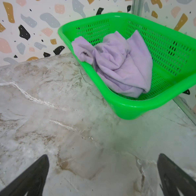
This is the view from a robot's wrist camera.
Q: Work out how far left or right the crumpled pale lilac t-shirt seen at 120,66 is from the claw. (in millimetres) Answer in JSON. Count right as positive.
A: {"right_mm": 46}
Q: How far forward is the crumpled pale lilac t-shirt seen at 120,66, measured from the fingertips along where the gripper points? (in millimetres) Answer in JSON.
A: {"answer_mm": 218}
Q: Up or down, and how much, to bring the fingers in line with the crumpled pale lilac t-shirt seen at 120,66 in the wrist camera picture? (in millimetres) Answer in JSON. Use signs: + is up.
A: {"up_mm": 27}
